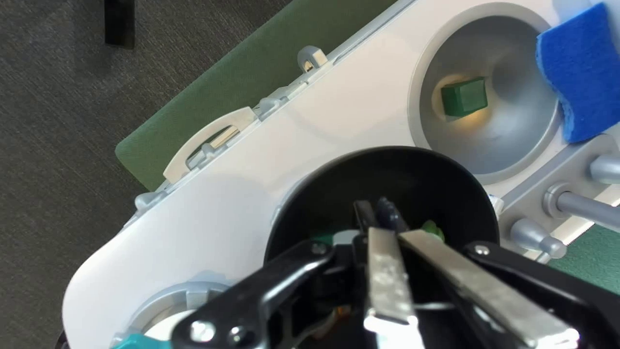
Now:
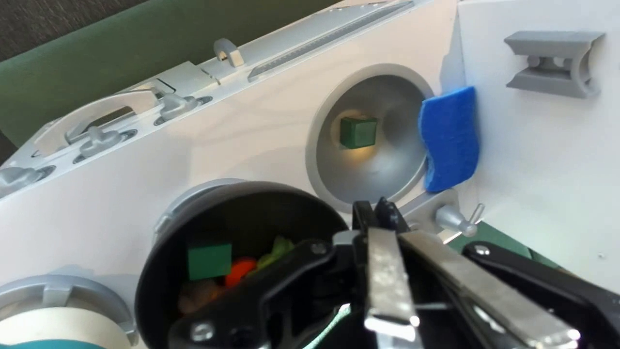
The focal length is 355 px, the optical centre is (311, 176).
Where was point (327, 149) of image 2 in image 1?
[433, 125]
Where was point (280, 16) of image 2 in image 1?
[355, 23]
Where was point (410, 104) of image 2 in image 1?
[523, 49]
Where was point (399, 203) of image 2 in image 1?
[535, 166]
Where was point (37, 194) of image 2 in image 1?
[168, 205]
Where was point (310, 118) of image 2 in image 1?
[406, 85]
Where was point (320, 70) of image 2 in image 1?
[407, 30]
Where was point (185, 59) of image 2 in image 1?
[278, 86]
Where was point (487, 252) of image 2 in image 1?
on the gripper
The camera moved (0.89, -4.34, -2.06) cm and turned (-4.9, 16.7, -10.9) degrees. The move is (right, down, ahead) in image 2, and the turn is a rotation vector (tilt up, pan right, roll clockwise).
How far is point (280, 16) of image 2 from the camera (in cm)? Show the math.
Match in image 1: (355, 23)
Lens distortion: small
With the camera's turn undone = (355, 23) rotated by (4.9, -16.7, 10.9) degrees = (283, -12)
Shift in y = -12 − 16 = -28 px
Pixels from centre = -12 − 176 = -188 px
Depth = (focal length × move down − pixels from centre × move ahead) / shift = (355 × (-4.34) − (-188) × (-2.06)) / (-28) = (-1540.7 − 387.28) / (-28) = -1927.98 / (-28) = 68.9 cm
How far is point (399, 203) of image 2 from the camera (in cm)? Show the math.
Match in image 1: (535, 166)
Lens distortion: small
With the camera's turn undone = (535, 166) rotated by (4.9, -16.7, 10.9) degrees = (411, 167)
Shift in y = 167 − 203 = -36 px
Pixels from centre = 167 − 176 = -9 px
Depth = (focal length × move down − pixels from centre × move ahead) / shift = (355 × (-4.34) − (-9) × (-2.06)) / (-36) = (-1540.7 − 18.54) / (-36) = -1559.24 / (-36) = 43.3 cm
